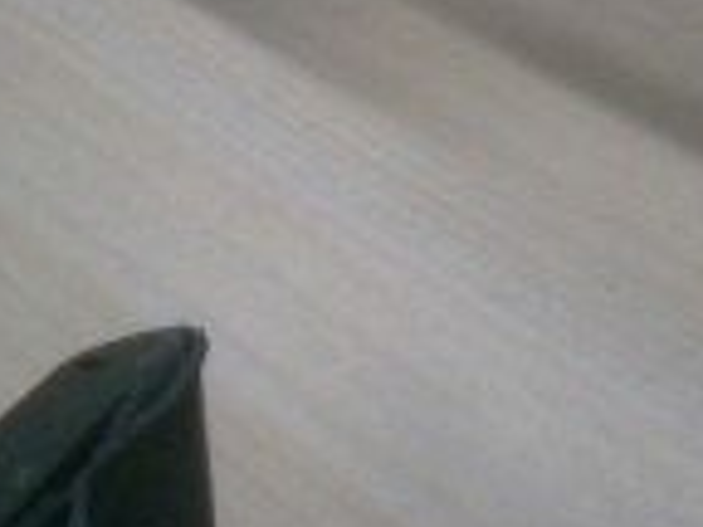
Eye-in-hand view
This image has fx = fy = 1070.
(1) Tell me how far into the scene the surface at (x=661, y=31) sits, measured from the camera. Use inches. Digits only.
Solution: 7
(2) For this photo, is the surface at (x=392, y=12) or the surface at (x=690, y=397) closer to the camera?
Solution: surface at (x=690, y=397)
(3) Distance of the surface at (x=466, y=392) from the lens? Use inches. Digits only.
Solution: 6
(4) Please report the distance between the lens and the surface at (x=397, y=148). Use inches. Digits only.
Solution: 7
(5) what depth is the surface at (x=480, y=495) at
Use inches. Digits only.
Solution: 5
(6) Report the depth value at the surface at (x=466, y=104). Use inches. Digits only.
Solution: 7
